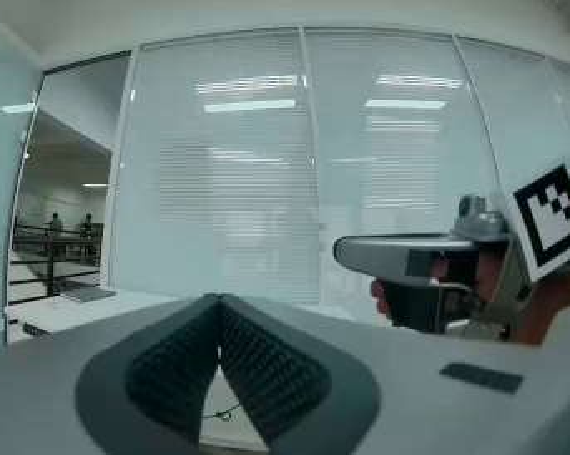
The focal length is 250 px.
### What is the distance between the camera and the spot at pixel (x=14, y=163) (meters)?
The spot at pixel (x=14, y=163) sits about 0.995m away.

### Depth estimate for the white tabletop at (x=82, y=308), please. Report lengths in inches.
28.7in or so.

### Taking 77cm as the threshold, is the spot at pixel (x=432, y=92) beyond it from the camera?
Yes.

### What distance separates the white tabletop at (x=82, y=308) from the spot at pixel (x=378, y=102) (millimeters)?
It's about 1626mm.

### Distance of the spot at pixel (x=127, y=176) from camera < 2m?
Yes.

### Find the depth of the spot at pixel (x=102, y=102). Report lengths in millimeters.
It's roughly 1941mm from the lens.

